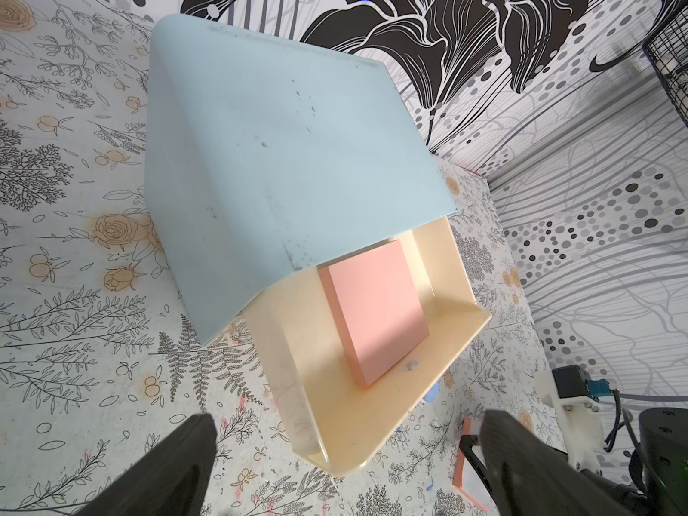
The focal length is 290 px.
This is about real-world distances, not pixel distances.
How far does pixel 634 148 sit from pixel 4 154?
86.5 centimetres

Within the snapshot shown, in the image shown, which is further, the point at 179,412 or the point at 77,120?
the point at 77,120

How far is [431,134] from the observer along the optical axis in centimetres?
57.4

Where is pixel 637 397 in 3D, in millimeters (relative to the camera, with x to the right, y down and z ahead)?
(525, 233, 518)

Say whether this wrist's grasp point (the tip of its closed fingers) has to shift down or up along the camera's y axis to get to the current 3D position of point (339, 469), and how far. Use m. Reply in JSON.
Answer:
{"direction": "down", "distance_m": 0.037}

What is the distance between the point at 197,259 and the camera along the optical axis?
17.9 cm

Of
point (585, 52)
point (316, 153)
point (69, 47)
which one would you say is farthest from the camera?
point (585, 52)

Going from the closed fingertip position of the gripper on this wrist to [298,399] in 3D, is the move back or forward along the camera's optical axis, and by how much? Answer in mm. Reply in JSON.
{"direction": "forward", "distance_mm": 41}

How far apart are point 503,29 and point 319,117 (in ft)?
1.382

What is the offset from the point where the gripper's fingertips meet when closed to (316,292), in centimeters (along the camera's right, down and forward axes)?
(-1.8, -3.0, 9.3)

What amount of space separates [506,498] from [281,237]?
4.37 inches

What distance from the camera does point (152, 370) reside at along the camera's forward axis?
0.718 feet

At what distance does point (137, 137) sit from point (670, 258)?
2.592 ft

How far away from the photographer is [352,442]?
0.143 m

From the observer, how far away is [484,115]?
0.558 meters

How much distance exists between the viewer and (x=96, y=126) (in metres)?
0.257

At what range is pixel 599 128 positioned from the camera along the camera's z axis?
1.917ft

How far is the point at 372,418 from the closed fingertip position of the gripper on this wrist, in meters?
0.070

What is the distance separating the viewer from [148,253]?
0.803ft

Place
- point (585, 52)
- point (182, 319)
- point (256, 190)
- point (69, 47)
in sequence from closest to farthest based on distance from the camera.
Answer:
point (256, 190)
point (182, 319)
point (69, 47)
point (585, 52)

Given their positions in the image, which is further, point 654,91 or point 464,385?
point 654,91

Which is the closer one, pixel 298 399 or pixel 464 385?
pixel 298 399

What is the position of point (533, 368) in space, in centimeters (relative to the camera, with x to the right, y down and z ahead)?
(34.6, 18.9, 52.9)

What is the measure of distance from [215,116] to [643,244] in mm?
716

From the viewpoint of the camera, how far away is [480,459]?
1.060 ft

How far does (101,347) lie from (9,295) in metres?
0.062

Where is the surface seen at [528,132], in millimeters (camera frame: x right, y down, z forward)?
(393, -250, 621)
